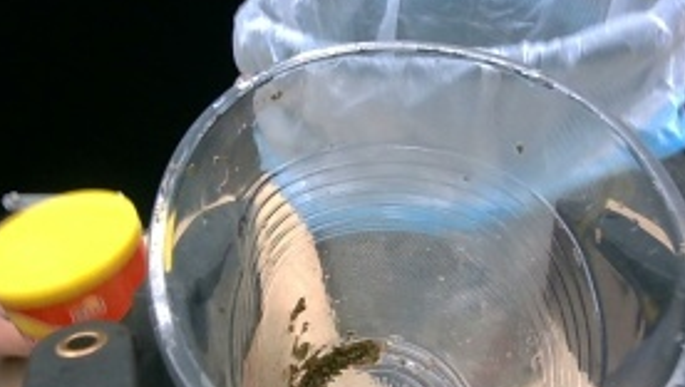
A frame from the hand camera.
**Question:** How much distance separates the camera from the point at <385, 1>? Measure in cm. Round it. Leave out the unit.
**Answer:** 40

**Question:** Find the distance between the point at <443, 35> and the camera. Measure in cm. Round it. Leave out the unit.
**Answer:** 42

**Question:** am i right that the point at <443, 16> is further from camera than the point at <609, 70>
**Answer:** yes

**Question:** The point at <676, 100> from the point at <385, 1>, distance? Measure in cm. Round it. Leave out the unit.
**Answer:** 22

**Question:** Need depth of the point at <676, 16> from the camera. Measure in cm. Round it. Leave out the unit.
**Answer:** 24

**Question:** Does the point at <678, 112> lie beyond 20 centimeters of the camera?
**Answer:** yes

